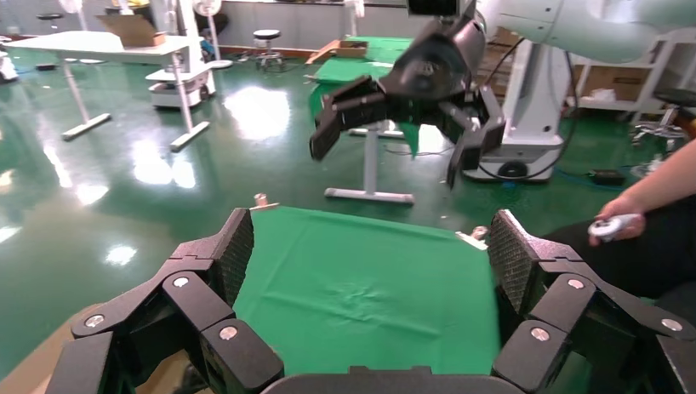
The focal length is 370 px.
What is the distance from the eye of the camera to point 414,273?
77.8 cm

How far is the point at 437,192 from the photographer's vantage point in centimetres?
264.0

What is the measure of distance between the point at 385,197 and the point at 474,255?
5.577 feet

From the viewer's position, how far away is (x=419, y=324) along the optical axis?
0.67m

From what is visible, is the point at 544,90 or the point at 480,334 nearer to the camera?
the point at 480,334

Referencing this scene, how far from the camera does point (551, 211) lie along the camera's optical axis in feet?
7.98

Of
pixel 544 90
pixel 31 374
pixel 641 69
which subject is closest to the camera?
pixel 31 374

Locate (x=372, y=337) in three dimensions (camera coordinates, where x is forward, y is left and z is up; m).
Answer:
(0.647, -0.043, -0.247)

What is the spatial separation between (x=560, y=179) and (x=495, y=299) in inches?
96.45

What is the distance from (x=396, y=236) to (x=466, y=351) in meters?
0.32

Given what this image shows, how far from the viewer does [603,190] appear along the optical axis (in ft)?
8.73

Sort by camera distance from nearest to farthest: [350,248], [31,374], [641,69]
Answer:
[31,374] → [350,248] → [641,69]

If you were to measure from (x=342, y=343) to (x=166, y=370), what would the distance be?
282 mm

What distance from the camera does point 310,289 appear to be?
2.419 ft

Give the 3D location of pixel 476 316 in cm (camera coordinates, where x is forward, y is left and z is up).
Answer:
(68.7, -24.1, -22.3)

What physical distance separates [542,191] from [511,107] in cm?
63.7

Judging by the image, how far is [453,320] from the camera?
0.68 m

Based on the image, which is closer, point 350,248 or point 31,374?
point 31,374

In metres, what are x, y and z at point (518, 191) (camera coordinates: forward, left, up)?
(2.642, -1.223, 0.042)

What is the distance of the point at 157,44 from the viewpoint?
2.92m

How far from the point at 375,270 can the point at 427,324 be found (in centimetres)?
16.3

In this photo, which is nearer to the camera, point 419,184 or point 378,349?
point 378,349

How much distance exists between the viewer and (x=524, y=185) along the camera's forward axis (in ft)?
8.85
